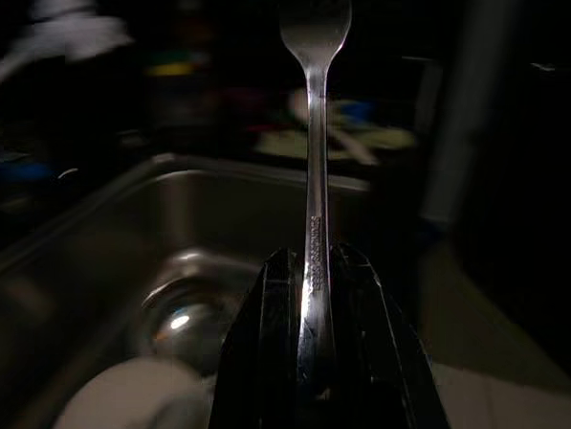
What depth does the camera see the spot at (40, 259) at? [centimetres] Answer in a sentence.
The depth of the spot at (40, 259) is 43.5 centimetres.
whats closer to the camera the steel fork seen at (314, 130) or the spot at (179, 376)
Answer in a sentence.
Out of the steel fork seen at (314, 130) and the spot at (179, 376), closest to the camera is the steel fork seen at (314, 130).
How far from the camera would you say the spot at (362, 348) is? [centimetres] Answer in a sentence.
Relative to the camera, the spot at (362, 348) sits at a depth of 6.9 centimetres.
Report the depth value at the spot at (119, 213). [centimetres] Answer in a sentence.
From the viewpoint of this photo, the spot at (119, 213) is 53.8 centimetres away.
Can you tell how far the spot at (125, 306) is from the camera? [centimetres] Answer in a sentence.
From the viewpoint of this photo, the spot at (125, 306) is 56.4 centimetres away.
